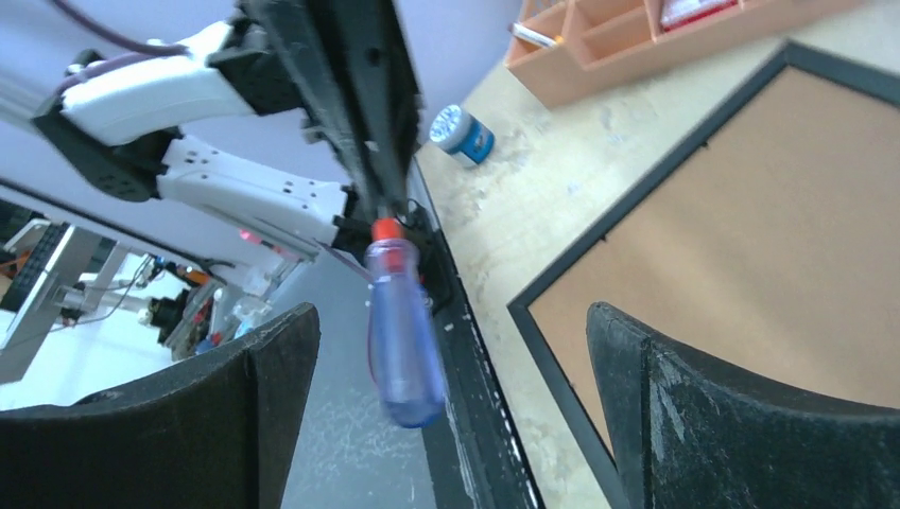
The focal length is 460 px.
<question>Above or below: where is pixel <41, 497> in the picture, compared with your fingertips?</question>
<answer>Below</answer>
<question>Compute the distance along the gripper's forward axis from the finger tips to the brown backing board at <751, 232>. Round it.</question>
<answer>Around 15 cm</answer>
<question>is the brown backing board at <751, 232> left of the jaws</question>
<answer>No</answer>
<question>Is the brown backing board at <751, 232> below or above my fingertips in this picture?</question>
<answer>Above</answer>
